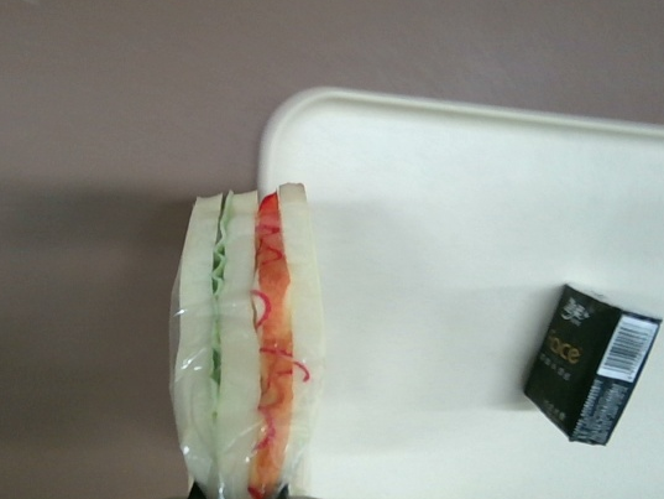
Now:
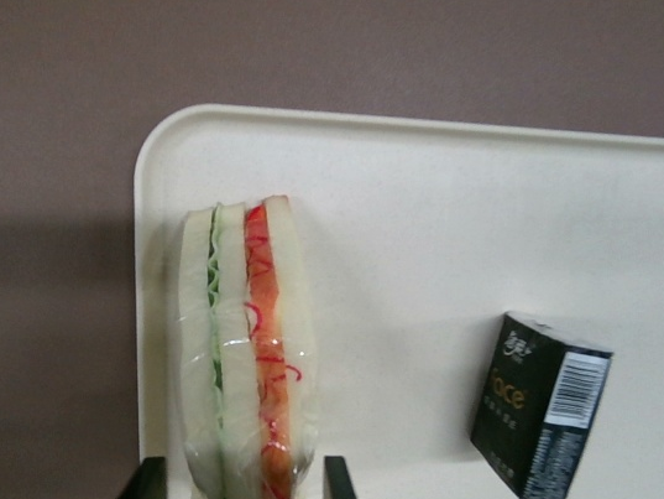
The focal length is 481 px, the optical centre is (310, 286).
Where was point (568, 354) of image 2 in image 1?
[623, 318]
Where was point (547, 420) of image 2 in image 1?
[599, 372]
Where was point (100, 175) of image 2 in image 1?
[232, 145]
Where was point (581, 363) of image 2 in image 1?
[634, 326]
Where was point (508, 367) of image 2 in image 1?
[566, 328]
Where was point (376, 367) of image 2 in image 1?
[448, 322]
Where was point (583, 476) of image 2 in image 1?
[619, 430]
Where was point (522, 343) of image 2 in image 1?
[581, 309]
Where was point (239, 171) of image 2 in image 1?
[348, 147]
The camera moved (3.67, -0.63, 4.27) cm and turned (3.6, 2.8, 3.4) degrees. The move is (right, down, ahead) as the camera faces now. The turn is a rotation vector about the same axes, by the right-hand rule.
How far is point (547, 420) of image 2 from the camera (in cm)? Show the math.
Match in image 1: (599, 372)
Lens distortion: small
Corrected for the turn = (599, 372) rotated by (-3.6, -2.8, -3.4) degrees = (576, 384)
Disparity in y = 384 - 420 = -36 px
Pixels from centre = 384 - 286 = 98 px
Depth = (focal length * move down - pixels from centre * move ahead) / disparity = (481 * (-0.63) - 98 * 4.27) / (-36) = (-303.03 - 418.46) / (-36) = -721.49 / (-36) = 20.0 cm
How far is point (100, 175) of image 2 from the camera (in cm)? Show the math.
Match in image 1: (232, 145)
Lens distortion: small
Corrected for the turn = (232, 145) rotated by (-3.6, -2.8, -3.4) degrees = (202, 182)
Disparity in x = 202 - 100 = 102 px
Pixels from centre = 202 - 310 = -108 px
Depth = (focal length * move right - pixels from centre * move ahead) / disparity = (481 * 3.67 - (-108) * 4.27) / 102 = (1765.27 - (-461.16)) / 102 = 2226.43 / 102 = 21.8 cm
